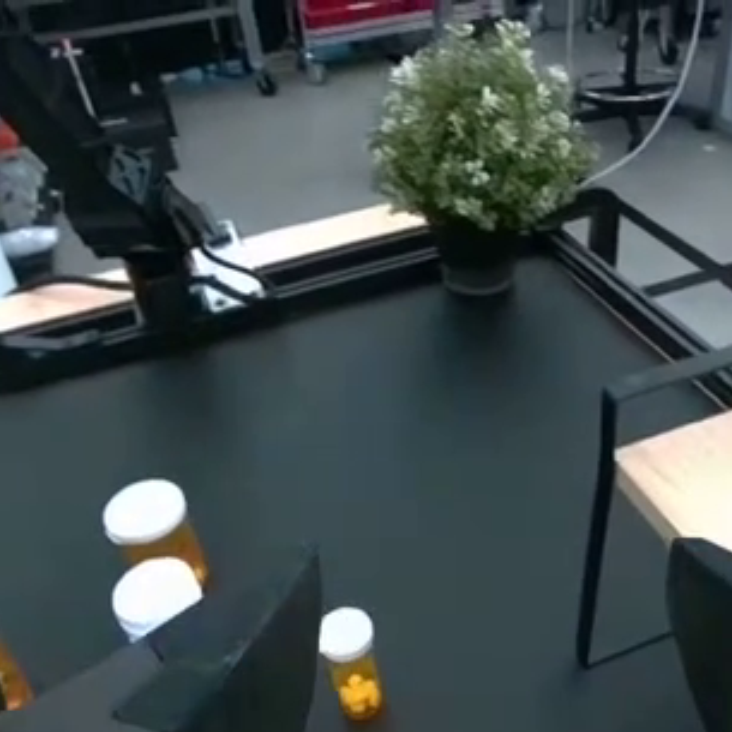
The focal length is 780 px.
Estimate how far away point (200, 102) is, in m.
4.12
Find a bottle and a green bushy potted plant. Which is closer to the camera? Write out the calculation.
Bottle: pixel (344, 625), depth ≈ 37.0 cm
Green bushy potted plant: pixel (481, 147), depth ≈ 57.2 cm
Comparison: 37.0 < 57.2
Closer to the camera: bottle
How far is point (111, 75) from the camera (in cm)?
404.1
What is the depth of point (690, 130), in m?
3.25
